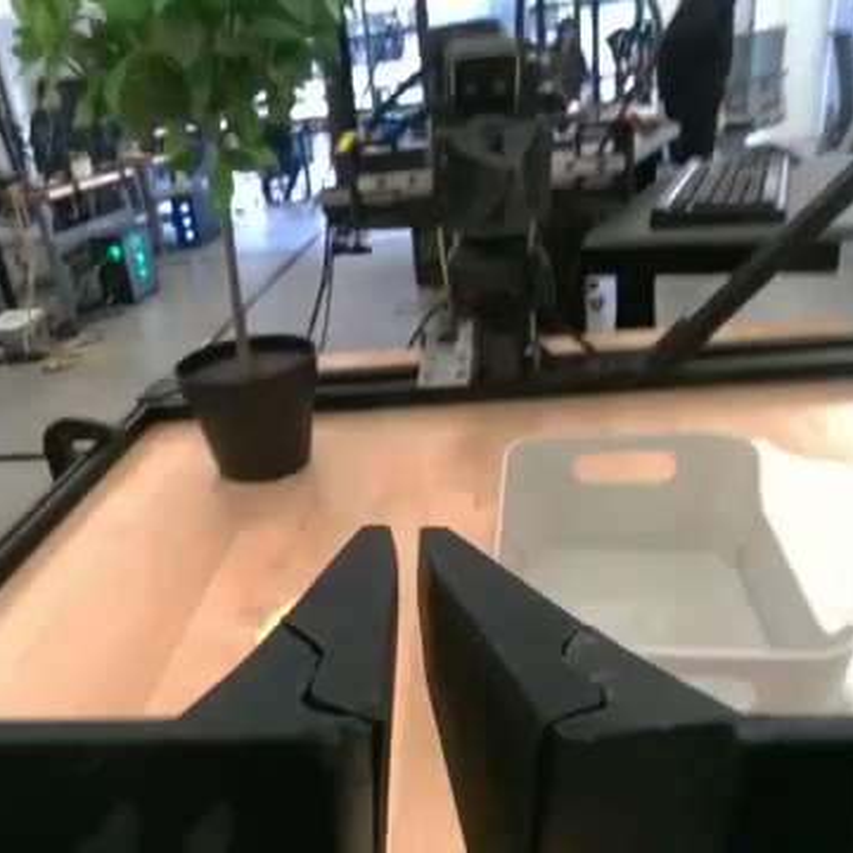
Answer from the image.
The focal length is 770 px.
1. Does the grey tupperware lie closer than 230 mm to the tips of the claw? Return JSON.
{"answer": false}
